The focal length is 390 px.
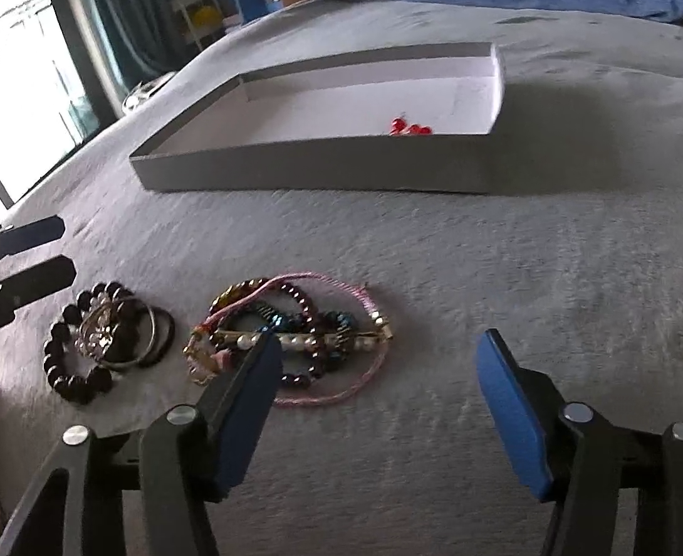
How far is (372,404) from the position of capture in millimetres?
135

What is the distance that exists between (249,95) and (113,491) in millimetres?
439

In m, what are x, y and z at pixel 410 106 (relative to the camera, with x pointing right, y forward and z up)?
(0.056, 0.294, 0.142)

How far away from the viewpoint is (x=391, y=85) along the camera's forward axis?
0.337 meters

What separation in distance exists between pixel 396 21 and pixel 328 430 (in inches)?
27.63

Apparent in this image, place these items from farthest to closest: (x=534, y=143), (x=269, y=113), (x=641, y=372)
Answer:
1. (x=269, y=113)
2. (x=534, y=143)
3. (x=641, y=372)

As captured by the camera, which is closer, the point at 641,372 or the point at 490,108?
the point at 641,372

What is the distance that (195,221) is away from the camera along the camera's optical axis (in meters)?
0.256

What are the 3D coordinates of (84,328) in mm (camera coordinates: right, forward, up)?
(-159, 199, -34)

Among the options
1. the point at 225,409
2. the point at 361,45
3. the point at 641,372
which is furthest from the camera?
the point at 361,45

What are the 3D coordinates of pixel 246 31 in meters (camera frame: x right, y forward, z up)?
(-0.227, 0.719, 0.544)

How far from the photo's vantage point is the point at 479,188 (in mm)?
198

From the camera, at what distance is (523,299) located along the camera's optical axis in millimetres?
148

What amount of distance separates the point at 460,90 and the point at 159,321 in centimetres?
29.3

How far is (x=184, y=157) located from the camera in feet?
0.846

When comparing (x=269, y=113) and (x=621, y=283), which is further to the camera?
(x=269, y=113)

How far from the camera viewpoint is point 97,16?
134.0cm

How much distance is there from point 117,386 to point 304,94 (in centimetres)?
33.8

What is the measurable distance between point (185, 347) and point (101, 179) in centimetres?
35.4

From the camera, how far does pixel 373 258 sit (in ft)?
0.615

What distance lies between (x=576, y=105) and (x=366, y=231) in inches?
8.54

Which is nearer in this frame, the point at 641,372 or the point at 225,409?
the point at 225,409

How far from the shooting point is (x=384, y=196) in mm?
220
